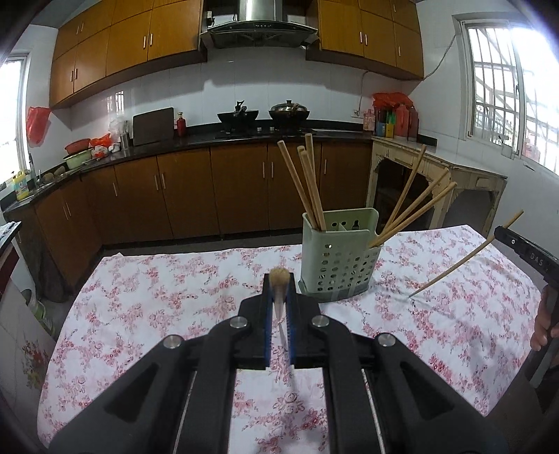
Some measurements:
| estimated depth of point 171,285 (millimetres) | 378 |
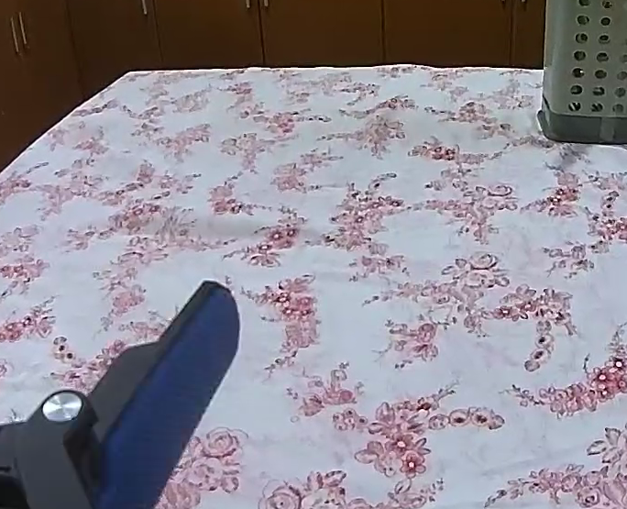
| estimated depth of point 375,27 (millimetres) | 1565 |
